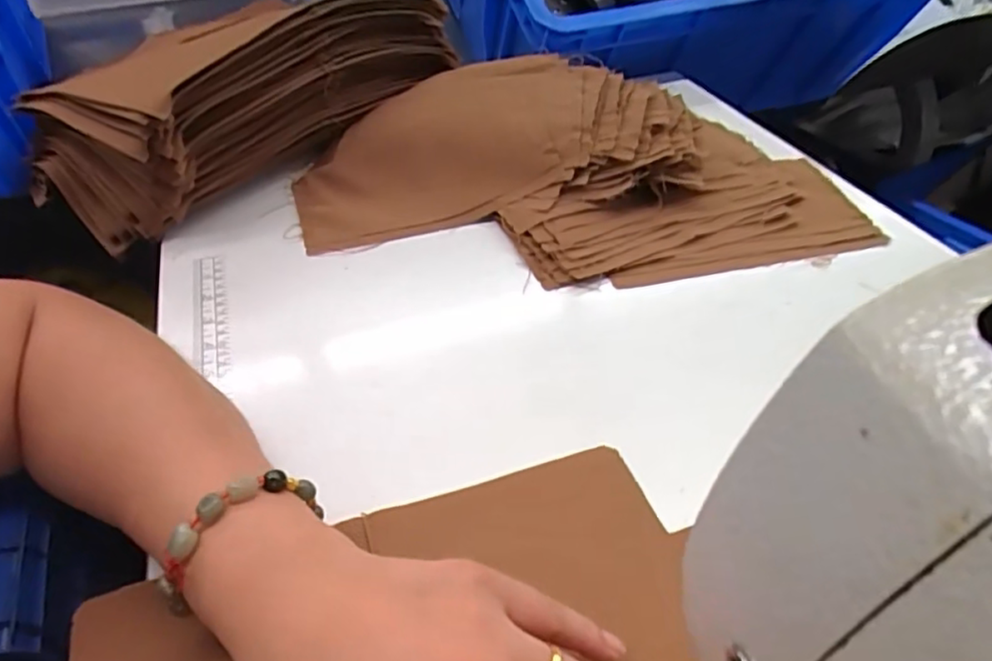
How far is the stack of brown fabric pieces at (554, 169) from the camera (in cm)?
50.8
